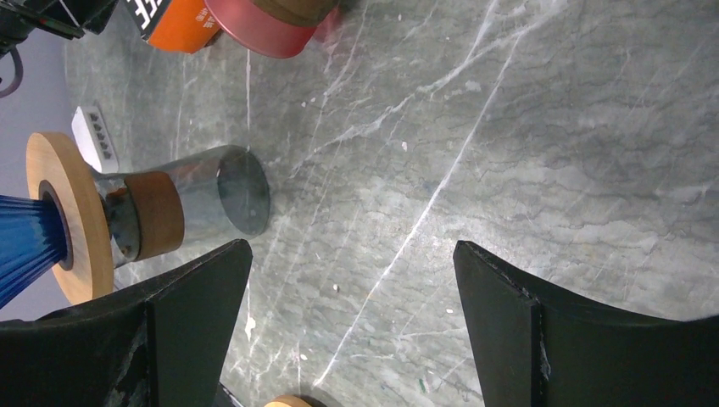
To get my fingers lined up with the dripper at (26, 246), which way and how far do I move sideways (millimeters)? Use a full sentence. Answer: The arm's lateral step to align the jaws with the dripper at (26, 246) is 198 millimetres left.
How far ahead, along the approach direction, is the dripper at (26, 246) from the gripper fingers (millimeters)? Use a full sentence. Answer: Only counting the approach direction, the dripper at (26, 246) is forward of the fingertip plane by 38 millimetres.
